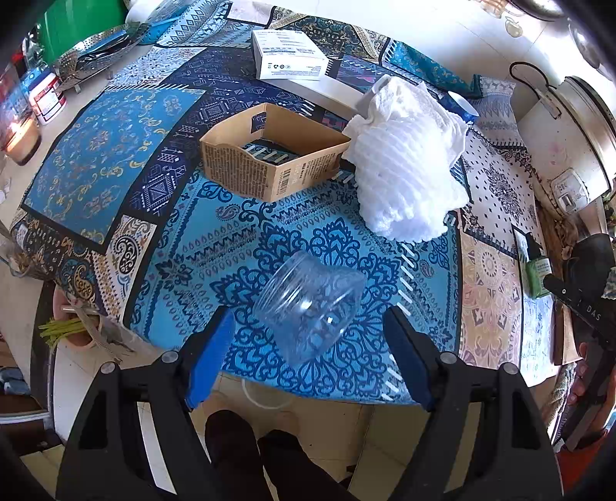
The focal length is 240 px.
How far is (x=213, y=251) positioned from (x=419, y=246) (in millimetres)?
163

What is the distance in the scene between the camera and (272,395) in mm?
662

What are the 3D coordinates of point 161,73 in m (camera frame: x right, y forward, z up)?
(-0.199, 0.207, 0.239)

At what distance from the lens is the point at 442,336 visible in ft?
0.54

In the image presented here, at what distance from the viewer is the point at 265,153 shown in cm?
18.7

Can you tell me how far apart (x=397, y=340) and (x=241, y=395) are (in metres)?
0.86

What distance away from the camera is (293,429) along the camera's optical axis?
72.8cm

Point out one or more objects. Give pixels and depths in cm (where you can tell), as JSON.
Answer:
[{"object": "clear glossy plastic jar", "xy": [308, 308]}, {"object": "brown cardboard box", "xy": [270, 154], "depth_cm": 18.7}, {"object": "printed cloth", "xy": [116, 162], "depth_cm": 15.3}]

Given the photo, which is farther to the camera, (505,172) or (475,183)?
(505,172)

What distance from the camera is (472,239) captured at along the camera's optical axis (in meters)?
0.21

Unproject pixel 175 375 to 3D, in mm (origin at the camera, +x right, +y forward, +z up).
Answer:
(-45, 63, -43)

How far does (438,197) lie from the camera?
133 mm

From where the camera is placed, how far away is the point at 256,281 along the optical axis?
150 millimetres

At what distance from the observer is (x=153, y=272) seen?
135 mm

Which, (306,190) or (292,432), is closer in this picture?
(306,190)

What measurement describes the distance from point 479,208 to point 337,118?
198 mm

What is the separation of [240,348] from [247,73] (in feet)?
0.98

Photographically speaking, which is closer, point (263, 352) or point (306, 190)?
point (263, 352)
